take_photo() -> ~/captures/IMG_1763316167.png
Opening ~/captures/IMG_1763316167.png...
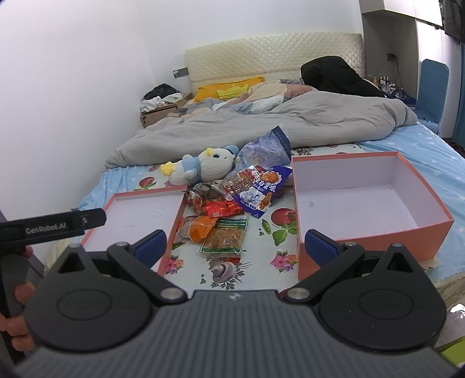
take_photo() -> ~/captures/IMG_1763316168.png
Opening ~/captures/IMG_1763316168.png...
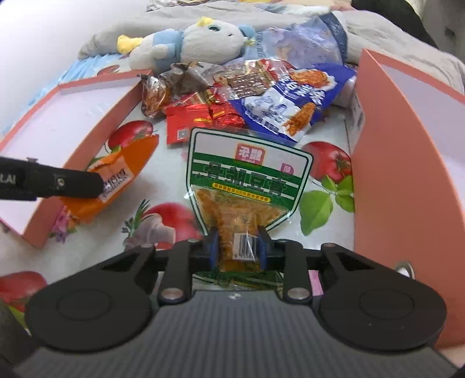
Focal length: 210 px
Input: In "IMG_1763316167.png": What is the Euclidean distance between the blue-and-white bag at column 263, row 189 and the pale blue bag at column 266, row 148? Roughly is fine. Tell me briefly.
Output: Roughly 17 cm in a straight line.
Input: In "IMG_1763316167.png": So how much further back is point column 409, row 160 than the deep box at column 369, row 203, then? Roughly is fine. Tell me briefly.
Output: 11 cm, approximately.
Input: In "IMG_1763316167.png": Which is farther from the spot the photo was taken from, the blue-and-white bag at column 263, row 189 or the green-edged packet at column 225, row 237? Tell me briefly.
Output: The blue-and-white bag sits farther back.
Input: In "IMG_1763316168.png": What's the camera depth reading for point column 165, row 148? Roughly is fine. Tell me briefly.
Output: Around 25 cm.
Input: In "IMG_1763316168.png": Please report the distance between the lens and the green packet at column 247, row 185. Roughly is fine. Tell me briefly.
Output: Roughly 16 cm from the viewpoint.
